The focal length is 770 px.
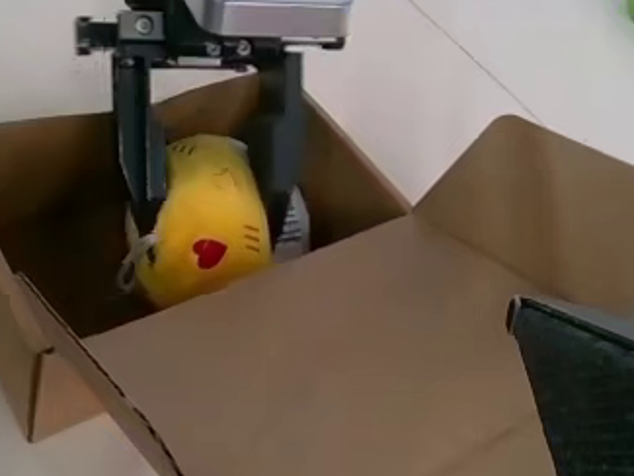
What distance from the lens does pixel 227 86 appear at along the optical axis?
30.4 centimetres

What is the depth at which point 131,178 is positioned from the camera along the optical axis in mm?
257

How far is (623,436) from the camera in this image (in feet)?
0.265

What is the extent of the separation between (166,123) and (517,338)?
8.26 inches

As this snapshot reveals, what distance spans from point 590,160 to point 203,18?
0.131 metres

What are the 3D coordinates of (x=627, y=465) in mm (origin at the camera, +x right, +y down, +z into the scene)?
(30, 22, 80)

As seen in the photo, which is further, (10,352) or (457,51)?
(457,51)

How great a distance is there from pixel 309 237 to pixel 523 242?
3.13 inches

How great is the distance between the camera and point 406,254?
0.270 metres

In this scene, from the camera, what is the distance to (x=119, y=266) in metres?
0.290

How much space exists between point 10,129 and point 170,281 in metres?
0.080

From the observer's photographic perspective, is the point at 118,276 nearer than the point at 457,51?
Yes

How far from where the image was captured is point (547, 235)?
269mm

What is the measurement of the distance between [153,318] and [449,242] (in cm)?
11.6

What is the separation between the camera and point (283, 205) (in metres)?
0.283

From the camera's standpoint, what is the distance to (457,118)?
0.450 metres

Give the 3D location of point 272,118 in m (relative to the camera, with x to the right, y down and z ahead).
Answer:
(-0.018, -0.045, 0.285)

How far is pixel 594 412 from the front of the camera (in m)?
0.087

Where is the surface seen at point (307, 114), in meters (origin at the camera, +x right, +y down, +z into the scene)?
(-0.005, -0.050, 0.314)

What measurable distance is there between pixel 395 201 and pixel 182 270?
0.292 ft
